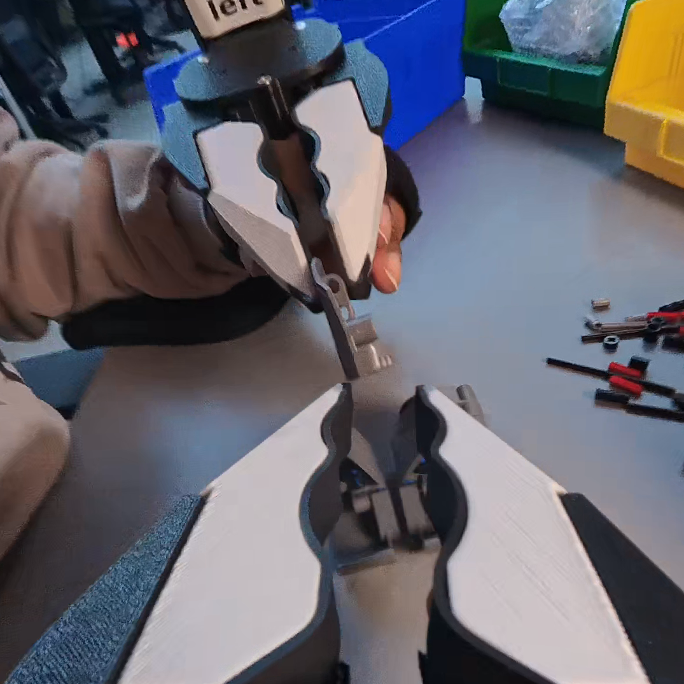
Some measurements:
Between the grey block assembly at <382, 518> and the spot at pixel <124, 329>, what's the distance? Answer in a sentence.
From the grey block assembly at <382, 518> to the spot at pixel <124, 329> it is 25.4 centimeters.
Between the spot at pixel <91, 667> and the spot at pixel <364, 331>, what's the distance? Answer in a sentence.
From the spot at pixel <91, 667> to the spot at pixel <364, 331> it is 10.0 centimeters.
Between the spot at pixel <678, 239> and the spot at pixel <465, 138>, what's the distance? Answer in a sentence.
From the spot at pixel <678, 239> to the spot at pixel <465, 138> it is 27.2 centimeters.
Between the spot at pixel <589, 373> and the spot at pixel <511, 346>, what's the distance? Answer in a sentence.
From the spot at pixel <589, 373> to the spot at pixel <511, 346> it is 4.7 centimeters.
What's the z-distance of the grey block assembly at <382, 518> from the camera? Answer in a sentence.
From the lens, the grey block assembly at <382, 518> is about 20.1 centimeters away.
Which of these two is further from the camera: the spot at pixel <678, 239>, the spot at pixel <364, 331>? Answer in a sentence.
Comparing how far the spot at pixel <678, 239> and the spot at pixel <364, 331> are from the camera, the farther is the spot at pixel <678, 239>.
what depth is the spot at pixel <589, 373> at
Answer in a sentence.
The camera's distance to the spot at pixel <589, 373> comes out to 25.9 centimeters.
